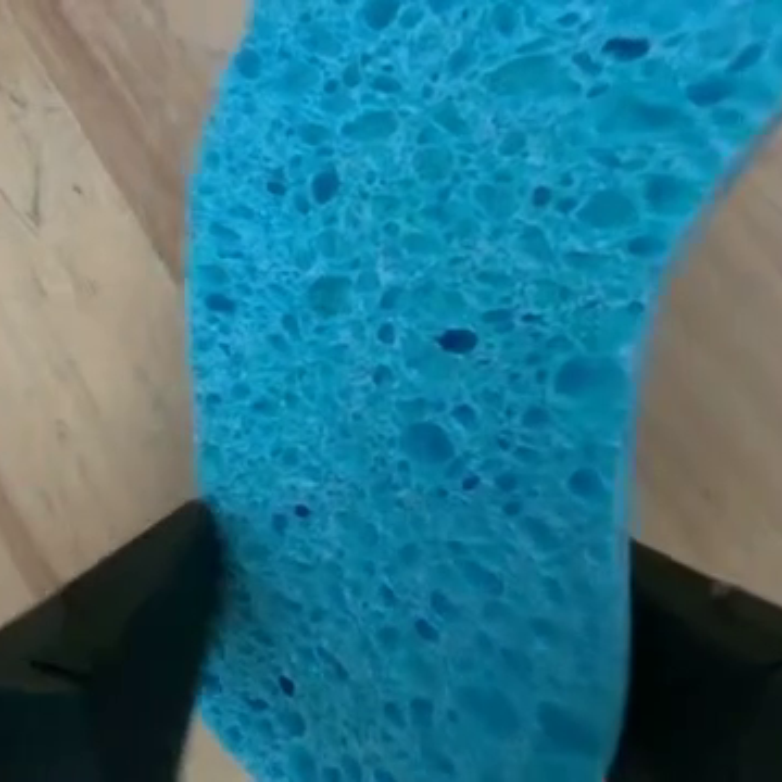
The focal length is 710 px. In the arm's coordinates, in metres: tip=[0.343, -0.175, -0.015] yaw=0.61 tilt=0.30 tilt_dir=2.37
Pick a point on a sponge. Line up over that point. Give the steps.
Sponge: pixel (439, 372)
Going straight down, the gripper lands at: (359, 520)
Gap right in the image ≈ 0.007 m
Gap up in the image ≈ 0.023 m
Image right, in the arm's axes = (cos(yaw), sin(yaw)) = (cos(0.61), sin(0.61)) = (0.820, 0.573)
Image up, in the arm's axes = (-sin(yaw), cos(yaw)) = (-0.573, 0.820)
Move = gap right × image right + gap up × image up = 0.007 × (0.820, 0.573) + 0.023 × (-0.573, 0.820) = (-0.007, 0.023) m
Goal = tip + move = (0.343, -0.175) + (-0.007, 0.023) = (0.336, -0.152) m
Distance to move = √((-0.007)² + 0.023²) = 0.024 m
Already lined up (within 0.02 m)? 0.024 ≥ 0.02, so no
